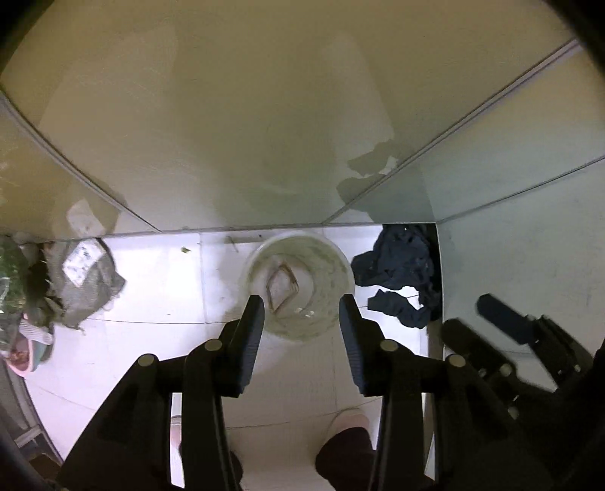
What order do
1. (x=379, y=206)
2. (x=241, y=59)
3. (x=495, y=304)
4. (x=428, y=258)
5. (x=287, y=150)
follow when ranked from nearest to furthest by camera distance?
(x=241, y=59)
(x=495, y=304)
(x=287, y=150)
(x=379, y=206)
(x=428, y=258)

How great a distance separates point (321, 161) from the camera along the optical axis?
0.698ft

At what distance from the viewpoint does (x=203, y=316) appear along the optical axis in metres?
0.453

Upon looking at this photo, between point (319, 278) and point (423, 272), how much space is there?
318mm

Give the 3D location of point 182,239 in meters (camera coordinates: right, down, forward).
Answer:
(-0.267, -0.010, 0.466)

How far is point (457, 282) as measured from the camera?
0.481 meters

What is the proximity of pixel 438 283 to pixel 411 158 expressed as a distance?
1.622 feet

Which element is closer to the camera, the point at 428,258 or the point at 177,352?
the point at 177,352

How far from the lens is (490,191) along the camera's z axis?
30.5 cm

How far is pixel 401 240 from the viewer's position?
1.889ft

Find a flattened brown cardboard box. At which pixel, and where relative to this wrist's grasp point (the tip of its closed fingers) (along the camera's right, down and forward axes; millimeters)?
[282, 289], offset (-43, 63, 357)

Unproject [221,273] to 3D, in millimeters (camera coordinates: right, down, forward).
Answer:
(-176, 64, 478)

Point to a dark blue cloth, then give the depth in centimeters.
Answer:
(401, 272), 57.5 centimeters

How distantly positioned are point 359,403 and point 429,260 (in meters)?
0.440

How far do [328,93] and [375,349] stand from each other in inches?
5.41

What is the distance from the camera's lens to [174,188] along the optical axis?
9.00 inches

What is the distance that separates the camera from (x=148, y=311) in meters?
0.421

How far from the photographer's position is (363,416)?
1.628 feet

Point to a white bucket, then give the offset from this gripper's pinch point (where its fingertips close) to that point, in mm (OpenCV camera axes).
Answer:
[340,261], offset (62, -6, 244)

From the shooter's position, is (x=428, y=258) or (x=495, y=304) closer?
(x=495, y=304)

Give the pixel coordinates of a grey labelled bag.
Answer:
[83,276]
